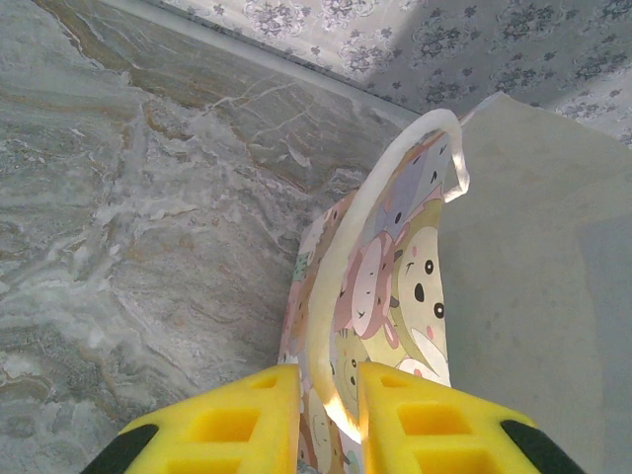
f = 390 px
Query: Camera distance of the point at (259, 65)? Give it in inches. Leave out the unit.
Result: 17.5
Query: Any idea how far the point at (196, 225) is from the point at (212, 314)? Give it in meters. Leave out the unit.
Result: 0.086
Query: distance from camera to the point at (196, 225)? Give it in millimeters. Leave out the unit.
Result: 372
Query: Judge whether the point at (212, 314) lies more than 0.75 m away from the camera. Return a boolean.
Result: false
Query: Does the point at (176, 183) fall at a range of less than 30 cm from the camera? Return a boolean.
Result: false
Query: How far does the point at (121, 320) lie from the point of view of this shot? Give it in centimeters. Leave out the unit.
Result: 32.8
